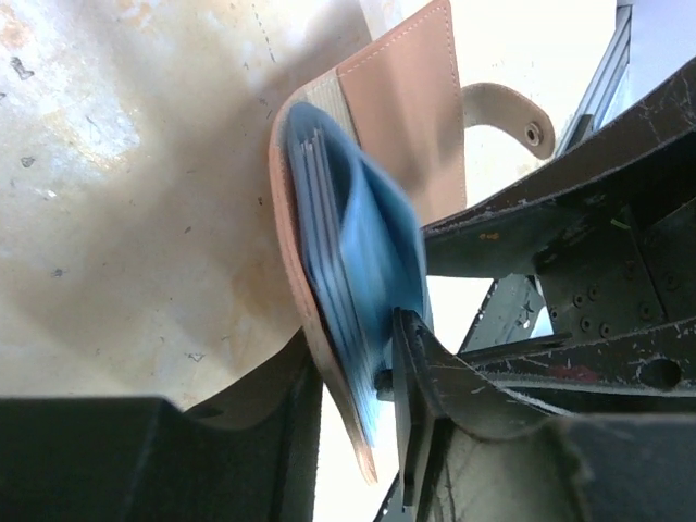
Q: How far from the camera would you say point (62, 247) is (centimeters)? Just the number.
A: 11.3
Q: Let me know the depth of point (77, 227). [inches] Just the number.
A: 4.5
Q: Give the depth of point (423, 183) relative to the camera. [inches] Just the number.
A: 8.4
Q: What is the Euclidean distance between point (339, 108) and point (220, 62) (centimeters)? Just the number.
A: 4.7
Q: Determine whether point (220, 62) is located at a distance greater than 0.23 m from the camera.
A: nope
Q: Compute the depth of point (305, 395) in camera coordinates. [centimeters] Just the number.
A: 9.8
